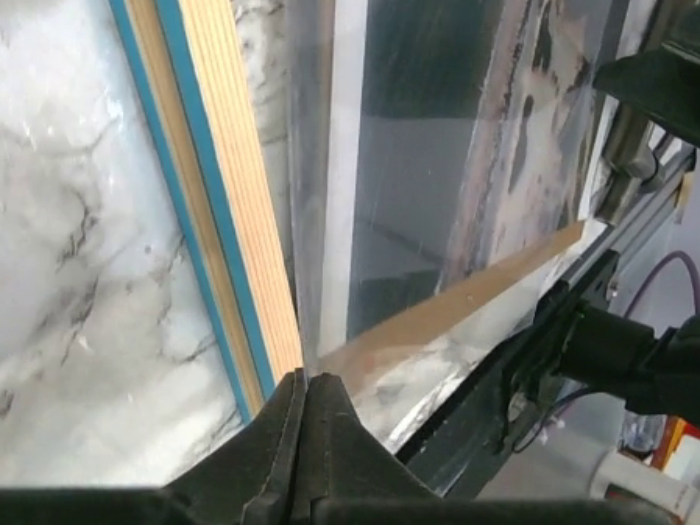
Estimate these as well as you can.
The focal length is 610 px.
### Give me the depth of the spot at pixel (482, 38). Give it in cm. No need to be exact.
26 cm

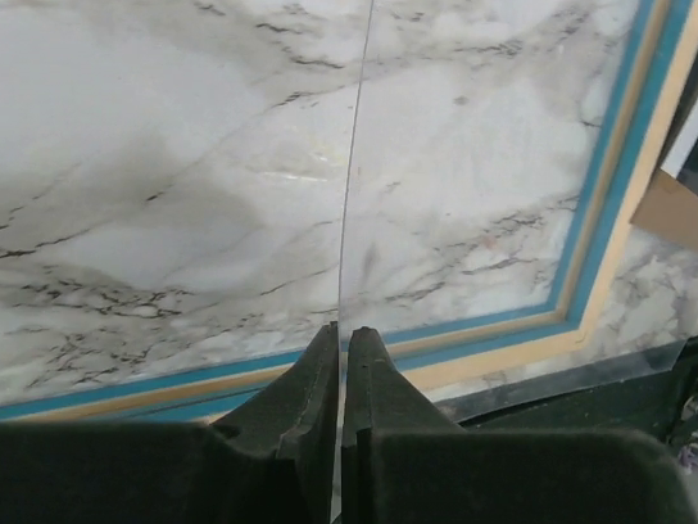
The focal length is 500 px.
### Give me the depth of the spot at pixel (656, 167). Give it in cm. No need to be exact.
23 cm

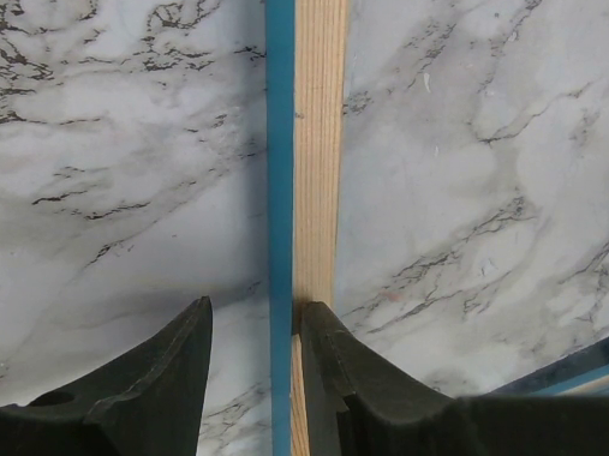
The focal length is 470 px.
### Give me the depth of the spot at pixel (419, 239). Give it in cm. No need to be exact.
19 cm

